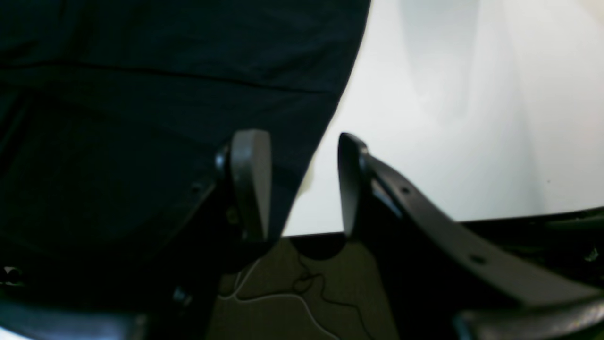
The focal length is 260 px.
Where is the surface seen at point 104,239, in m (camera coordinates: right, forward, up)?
(-0.122, 0.159, -0.043)

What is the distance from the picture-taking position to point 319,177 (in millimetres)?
202

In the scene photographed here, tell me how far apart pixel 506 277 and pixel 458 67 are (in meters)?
0.28

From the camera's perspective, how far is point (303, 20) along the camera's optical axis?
9.06 inches

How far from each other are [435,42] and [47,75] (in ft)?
1.08

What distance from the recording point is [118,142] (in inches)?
6.83

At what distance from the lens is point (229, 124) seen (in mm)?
195

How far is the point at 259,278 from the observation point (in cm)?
83.8

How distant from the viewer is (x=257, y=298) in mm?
830

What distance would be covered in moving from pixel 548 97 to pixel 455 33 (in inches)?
5.30

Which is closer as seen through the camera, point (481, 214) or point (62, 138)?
point (62, 138)

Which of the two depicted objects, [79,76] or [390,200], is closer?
[390,200]

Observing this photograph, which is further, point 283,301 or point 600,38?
point 283,301

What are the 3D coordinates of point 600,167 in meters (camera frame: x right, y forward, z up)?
(0.342, 0.290, 0.003)

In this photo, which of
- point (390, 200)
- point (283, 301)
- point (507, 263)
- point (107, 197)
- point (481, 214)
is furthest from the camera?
point (283, 301)

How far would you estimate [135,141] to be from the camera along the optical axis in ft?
0.58

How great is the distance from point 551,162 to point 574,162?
36 millimetres

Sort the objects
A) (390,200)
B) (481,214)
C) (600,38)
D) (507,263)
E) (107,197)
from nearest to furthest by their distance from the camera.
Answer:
1. (507,263)
2. (390,200)
3. (107,197)
4. (481,214)
5. (600,38)

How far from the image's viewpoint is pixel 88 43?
18.2 centimetres

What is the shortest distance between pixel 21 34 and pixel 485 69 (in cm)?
40.2

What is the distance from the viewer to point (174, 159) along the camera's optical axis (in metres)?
0.18

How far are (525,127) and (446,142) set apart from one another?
109mm

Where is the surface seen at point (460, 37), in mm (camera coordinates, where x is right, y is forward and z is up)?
(169, 275, 143)
